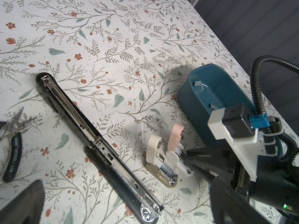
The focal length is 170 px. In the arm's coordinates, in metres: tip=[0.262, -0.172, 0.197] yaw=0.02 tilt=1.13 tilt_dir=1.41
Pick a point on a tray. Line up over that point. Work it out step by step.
Tray: at (193, 99)
Spot straight below the gripper: (78, 210)
Gap right in the picture ~ 0.206 m
Gap up in the picture ~ 0.187 m
Picture right, in the arm's axes = (cos(yaw), sin(yaw)) = (cos(0.02), sin(0.02)) = (1.000, 0.020)
Picture up, in the arm's axes = (-sin(yaw), cos(yaw)) = (-0.020, 1.000)
Move = gap right * picture right + gap up * picture up = 0.206 * (1.000, 0.020) + 0.187 * (-0.020, 1.000) = (0.202, 0.191) m
Target = tip + move = (0.262, -0.172) + (0.202, 0.191) = (0.464, 0.019) m
Distance to move = sqrt(0.202**2 + 0.191**2) = 0.278 m
Already lined up (within 0.02 m)? 0.278 >= 0.02, so no
